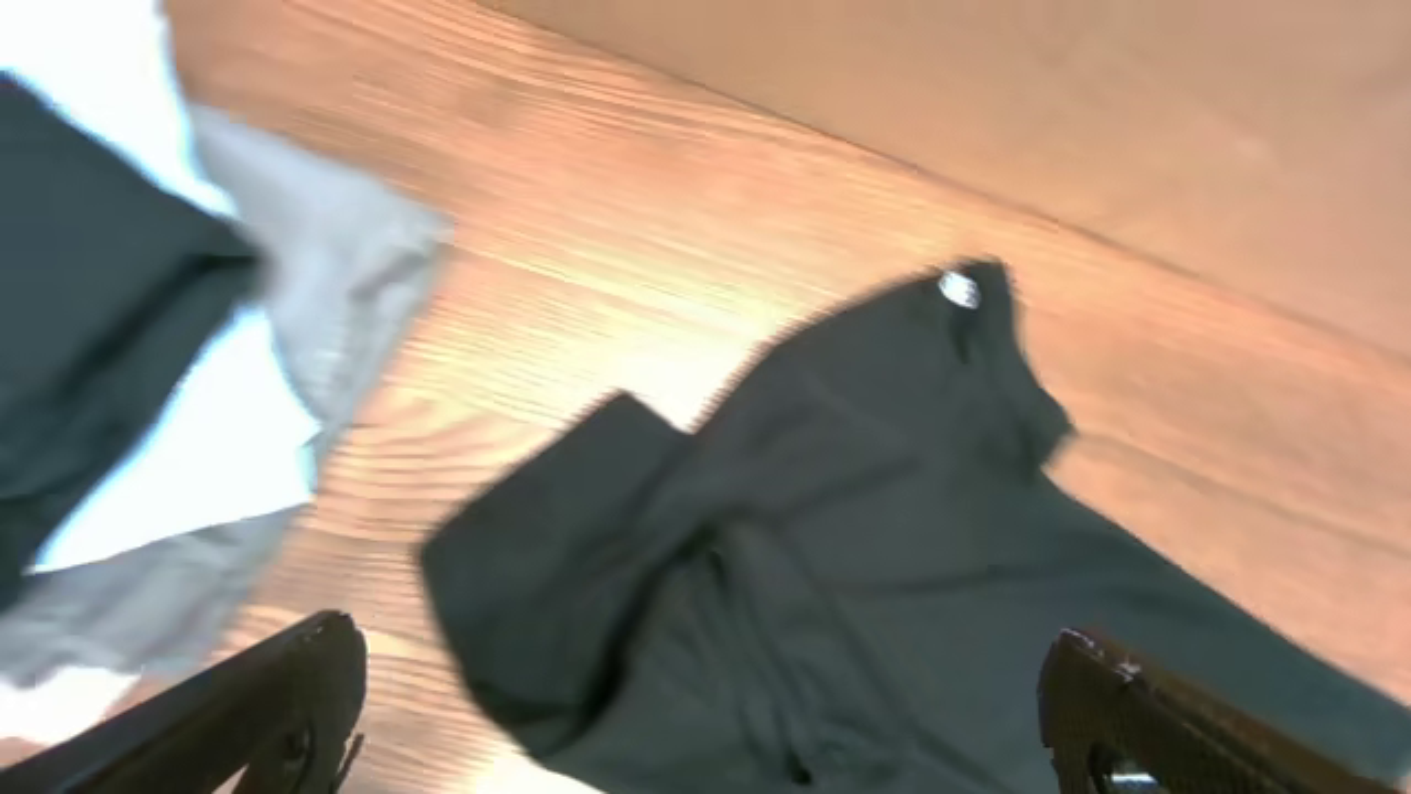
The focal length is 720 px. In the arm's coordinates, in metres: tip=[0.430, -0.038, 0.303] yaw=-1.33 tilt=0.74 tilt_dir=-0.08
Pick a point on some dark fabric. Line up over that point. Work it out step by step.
Dark fabric: pixel (757, 603)
Where the gripper would land: (546, 594)
Gap right in the image: about 0.117 m
Gap up in the image: about -0.004 m
Image right, in the arm's axes = (cos(yaw), sin(yaw)) = (cos(-1.33), sin(-1.33)) = (0.238, -0.971)
Image up, in the arm's axes = (-sin(yaw), cos(yaw)) = (0.971, 0.238)
Move = gap right * image right + gap up * image up = 0.117 * (0.238, -0.971) + (-0.004) * (0.971, 0.238) = (0.024, -0.115) m
New position = tip + move = (0.430, -0.038) + (0.024, -0.115) = (0.454, -0.153) m
Distance to move = sqrt(0.024^2 + (-0.115)^2) = 0.117 m
Lined up before moving (within 0.02 m)? 0.117 >= 0.02, so no
